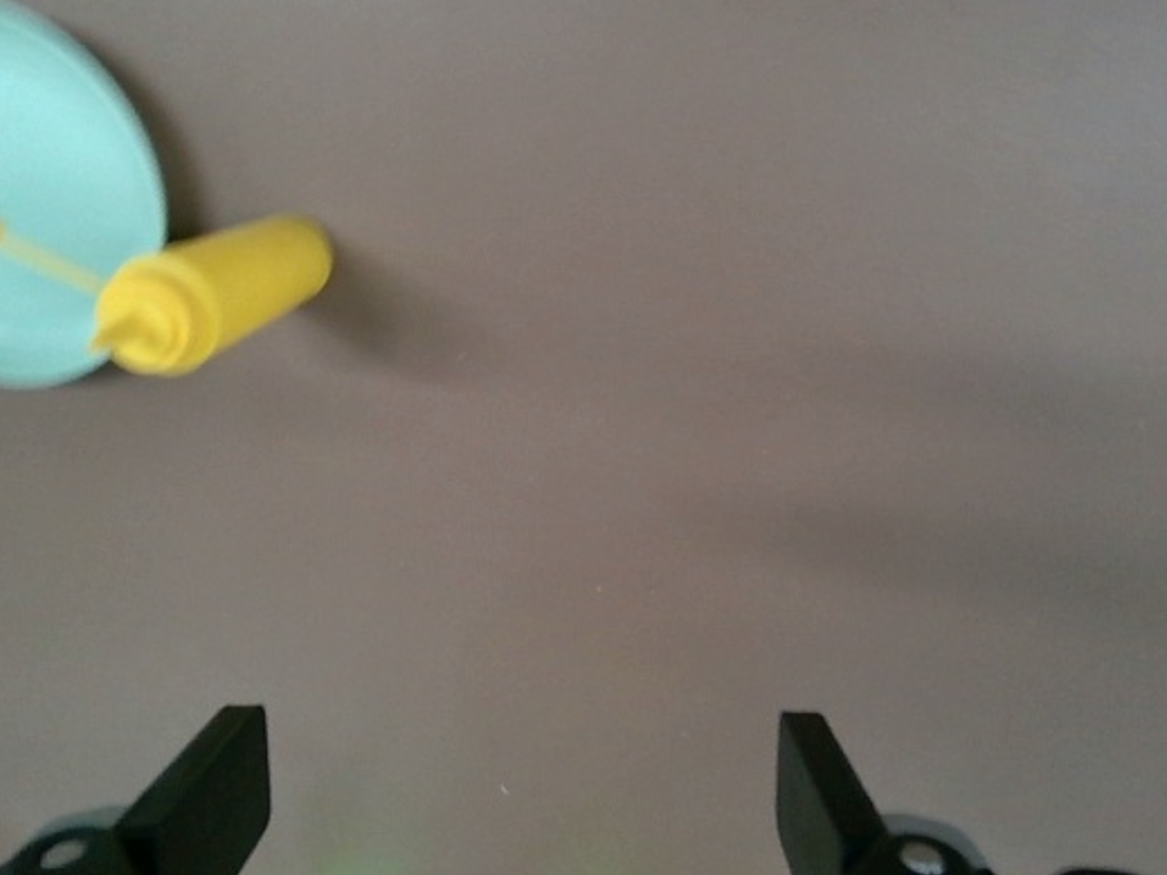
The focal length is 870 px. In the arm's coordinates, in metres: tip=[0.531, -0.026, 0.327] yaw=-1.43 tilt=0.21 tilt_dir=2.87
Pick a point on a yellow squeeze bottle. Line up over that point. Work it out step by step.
Yellow squeeze bottle: at (174, 307)
Where the gripper would land: (612, 343)
Gap right in the picture: about -0.158 m
Gap up in the picture: about 0.048 m
Picture right, in the arm's axes = (cos(yaw), sin(yaw)) = (cos(-1.43), sin(-1.43)) = (0.140, -0.990)
Picture up, in the arm's axes = (-sin(yaw), cos(yaw)) = (0.990, 0.140)
Move = gap right * picture right + gap up * picture up = -0.158 * (0.140, -0.990) + 0.048 * (0.990, 0.140) = (0.025, 0.163) m
Goal = tip + move = (0.531, -0.026) + (0.025, 0.163) = (0.556, 0.137) m
Length of the move = sqrt(0.025^2 + 0.163^2) = 0.165 m
Lined up to begin with (within 0.02 m)? 0.165 >= 0.02, so no
